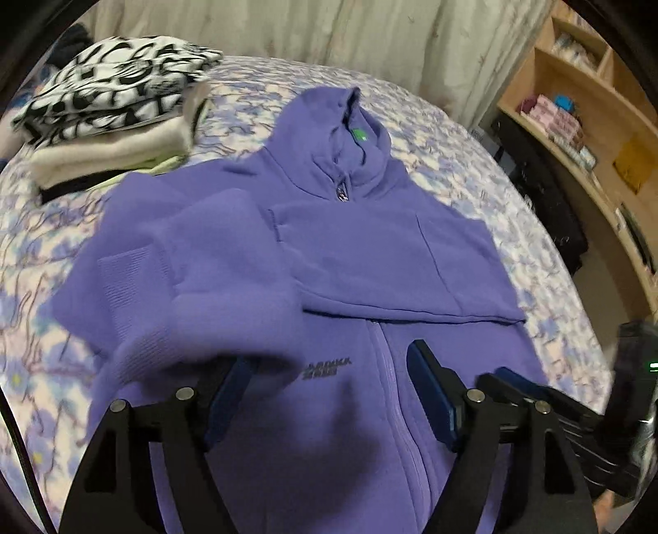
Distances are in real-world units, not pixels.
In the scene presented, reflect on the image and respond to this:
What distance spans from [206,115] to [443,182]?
0.479 metres

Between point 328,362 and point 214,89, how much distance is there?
59.7 centimetres

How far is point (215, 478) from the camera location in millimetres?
112

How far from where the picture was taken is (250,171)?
0.276m

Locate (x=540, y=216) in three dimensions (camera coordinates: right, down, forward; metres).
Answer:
(0.937, -0.276, 0.791)

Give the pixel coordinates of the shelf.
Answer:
(592, 135)

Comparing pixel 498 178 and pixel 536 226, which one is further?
pixel 498 178

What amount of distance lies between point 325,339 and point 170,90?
1.069 ft

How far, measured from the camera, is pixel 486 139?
1007 mm

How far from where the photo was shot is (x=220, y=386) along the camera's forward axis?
0.077 m

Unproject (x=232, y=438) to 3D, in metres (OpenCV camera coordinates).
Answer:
(-0.062, 0.104, 0.133)

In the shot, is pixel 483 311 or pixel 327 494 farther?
pixel 483 311

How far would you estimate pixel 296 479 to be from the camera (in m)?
0.127

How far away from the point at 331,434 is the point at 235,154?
0.353m

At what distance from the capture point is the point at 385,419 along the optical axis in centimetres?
17.1

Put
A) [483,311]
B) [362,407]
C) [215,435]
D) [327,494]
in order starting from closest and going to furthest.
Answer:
[215,435], [327,494], [362,407], [483,311]

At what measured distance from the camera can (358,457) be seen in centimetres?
14.7

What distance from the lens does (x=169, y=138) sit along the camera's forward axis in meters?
0.232

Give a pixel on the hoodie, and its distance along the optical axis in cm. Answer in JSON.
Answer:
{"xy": [370, 263], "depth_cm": 25.3}
